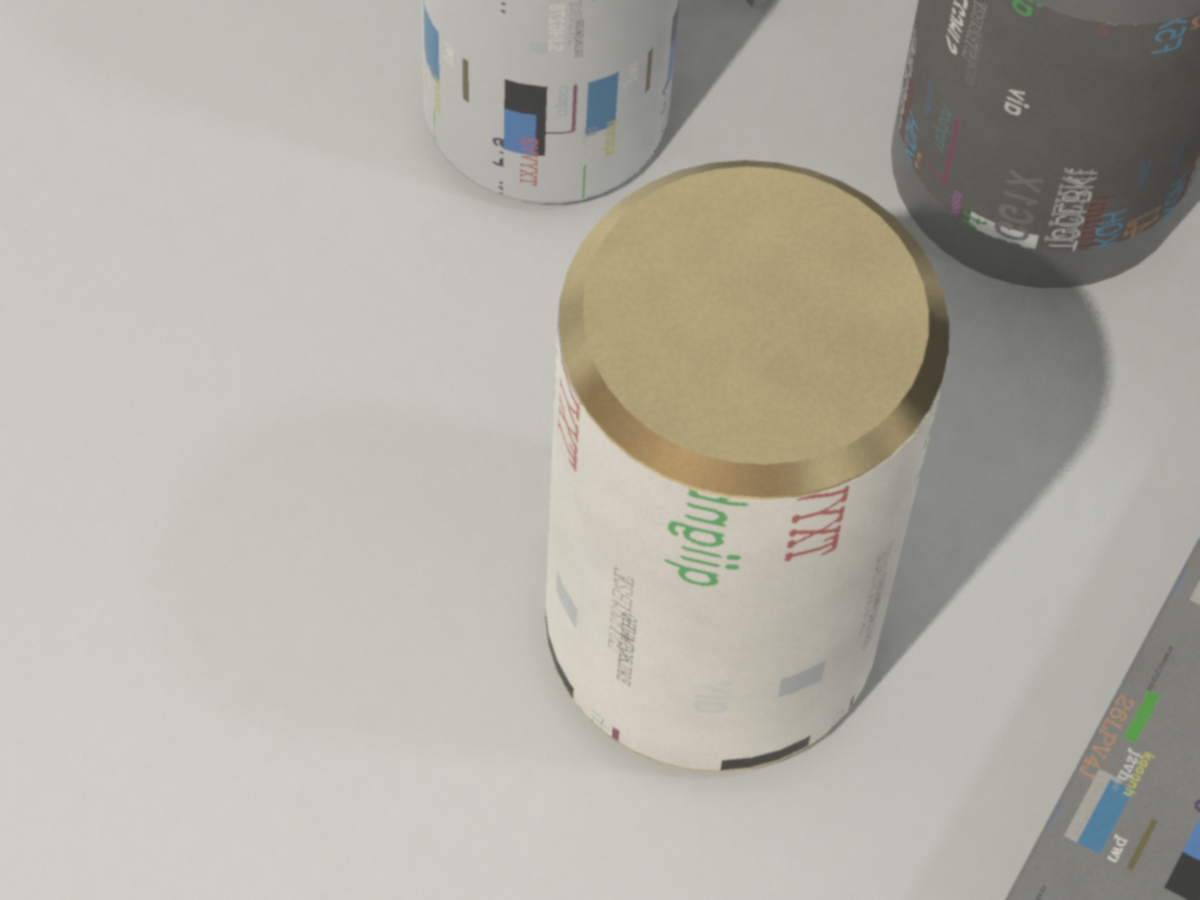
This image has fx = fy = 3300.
At what distance from the camera does the can at column 735, row 457 appear in m?
0.539
Work out how far the point at column 600, row 365 is from the camera's viewpoint. Answer in m.
0.546
Camera-to-point at column 673, row 723 range in m?
0.622
How much distance lies between the point at column 906, row 563 and the can at column 735, row 457, point to point in m?
0.137
Find the depth of the point at column 631, row 586. Answer in m.
0.582
